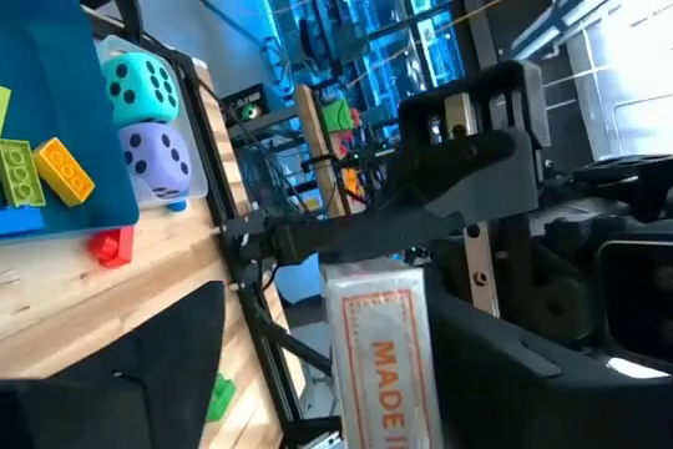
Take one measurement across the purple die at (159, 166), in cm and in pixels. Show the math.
Actual size ≈ 9.4 cm
Edge pixels: (148, 122), (167, 198)
Size in pixels = sqrt((167 - 148)^2 + (198 - 122)^2) = 78 px
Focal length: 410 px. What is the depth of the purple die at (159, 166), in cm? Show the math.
Distance = focal length * actual size / size in pixels = 410 * 9.4 / 78 = 49.4 cm
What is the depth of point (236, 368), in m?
0.675
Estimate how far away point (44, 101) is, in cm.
44.2
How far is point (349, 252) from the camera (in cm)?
12.0
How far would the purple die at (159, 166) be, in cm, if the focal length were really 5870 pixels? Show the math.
Distance = focal length * actual size / size in pixels = 5870 * 9.4 / 78 = 707.4 cm
